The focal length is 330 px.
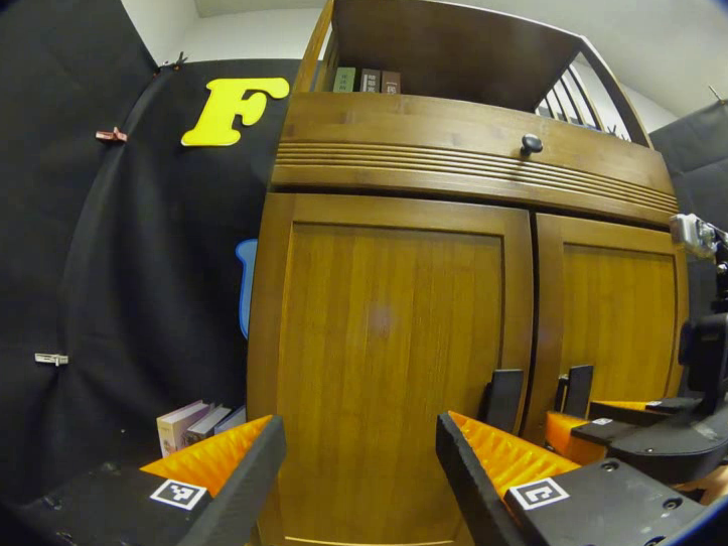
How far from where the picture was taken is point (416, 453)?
0.919 feet

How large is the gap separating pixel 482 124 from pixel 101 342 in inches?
38.93

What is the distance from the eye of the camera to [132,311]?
68.5 centimetres

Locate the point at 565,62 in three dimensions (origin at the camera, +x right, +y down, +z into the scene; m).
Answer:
(0.514, -0.596, 0.524)

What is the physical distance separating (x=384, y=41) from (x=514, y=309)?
0.72m

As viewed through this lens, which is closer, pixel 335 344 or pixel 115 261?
pixel 335 344

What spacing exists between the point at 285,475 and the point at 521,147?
1.633 ft

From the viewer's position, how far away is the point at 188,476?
0.08 meters

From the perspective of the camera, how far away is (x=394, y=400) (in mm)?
288

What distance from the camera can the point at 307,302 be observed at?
0.30 m

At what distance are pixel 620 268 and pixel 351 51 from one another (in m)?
0.77

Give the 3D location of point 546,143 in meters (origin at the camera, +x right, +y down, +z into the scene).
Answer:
(0.227, -0.180, 0.323)

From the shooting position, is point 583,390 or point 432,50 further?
point 432,50

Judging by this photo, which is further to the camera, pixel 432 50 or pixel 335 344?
pixel 432 50

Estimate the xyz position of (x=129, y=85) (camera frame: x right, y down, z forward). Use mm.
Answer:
(-778, -703, 675)

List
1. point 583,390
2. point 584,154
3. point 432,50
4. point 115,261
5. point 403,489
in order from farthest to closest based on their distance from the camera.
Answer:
point 115,261
point 432,50
point 584,154
point 403,489
point 583,390

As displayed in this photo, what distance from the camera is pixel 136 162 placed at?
0.72m

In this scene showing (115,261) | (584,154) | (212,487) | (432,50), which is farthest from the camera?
(115,261)

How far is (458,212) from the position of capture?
31.0 cm

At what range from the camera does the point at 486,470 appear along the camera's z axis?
8.8cm

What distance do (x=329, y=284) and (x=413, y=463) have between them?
0.23 m

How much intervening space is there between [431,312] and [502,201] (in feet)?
0.51

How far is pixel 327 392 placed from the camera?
0.948ft
